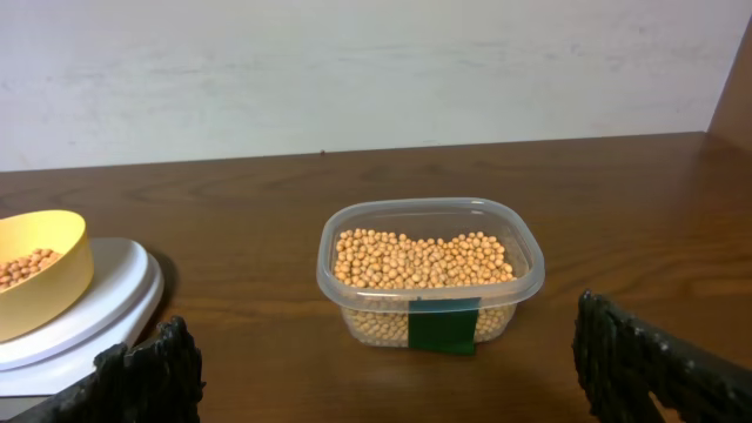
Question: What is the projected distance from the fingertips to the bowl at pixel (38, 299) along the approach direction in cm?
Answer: It's 13.7 cm.

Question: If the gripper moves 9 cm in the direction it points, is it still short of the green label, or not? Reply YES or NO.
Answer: YES

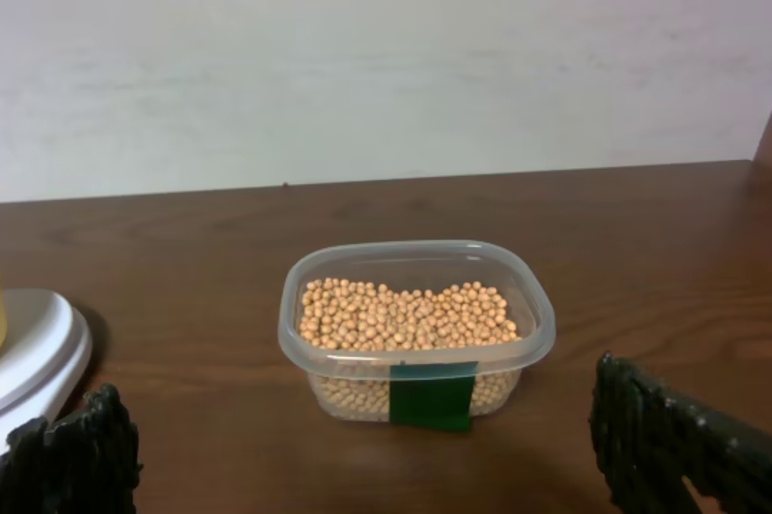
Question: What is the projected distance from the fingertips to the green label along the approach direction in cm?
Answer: It's 13.5 cm.

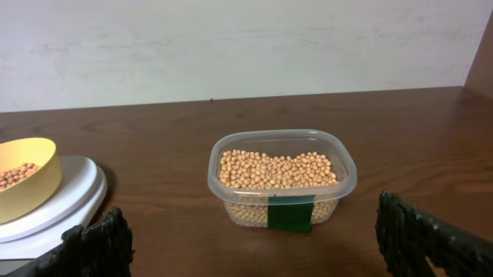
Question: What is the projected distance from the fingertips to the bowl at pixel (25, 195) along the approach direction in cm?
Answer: It's 13.7 cm.

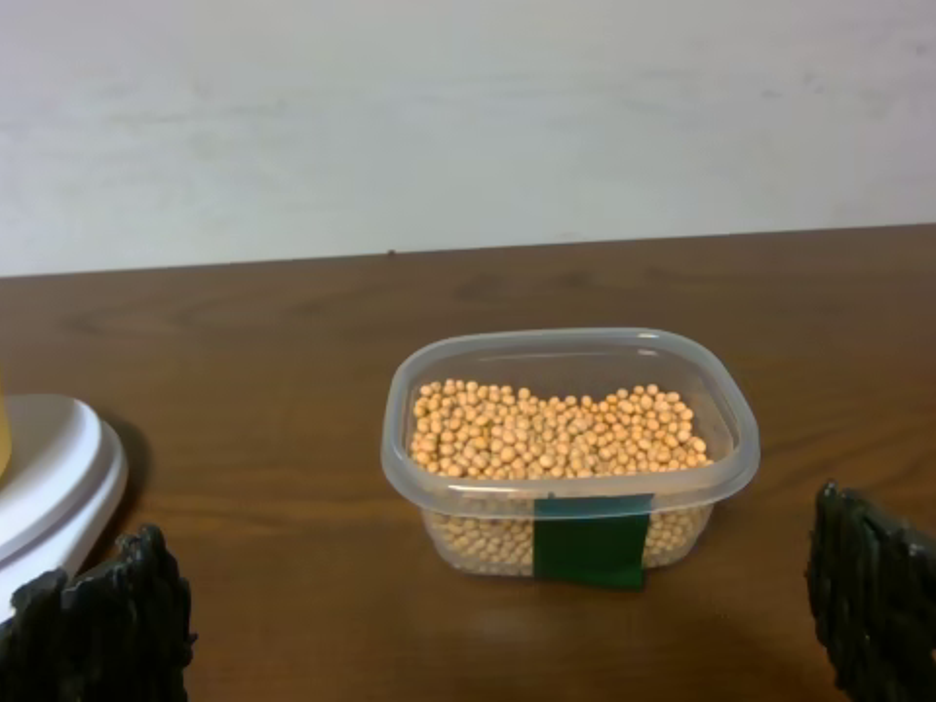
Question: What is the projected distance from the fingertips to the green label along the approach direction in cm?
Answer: It's 13.5 cm.

